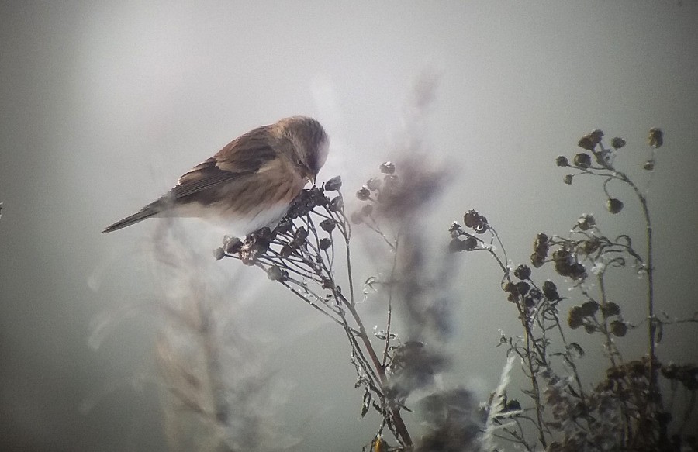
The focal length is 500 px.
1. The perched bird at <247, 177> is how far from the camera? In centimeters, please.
23.8
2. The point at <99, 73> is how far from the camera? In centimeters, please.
34.1
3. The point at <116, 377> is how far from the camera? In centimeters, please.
31.3
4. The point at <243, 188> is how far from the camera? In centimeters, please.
23.6
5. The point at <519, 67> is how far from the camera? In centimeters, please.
26.5
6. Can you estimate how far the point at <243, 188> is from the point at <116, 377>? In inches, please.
6.6
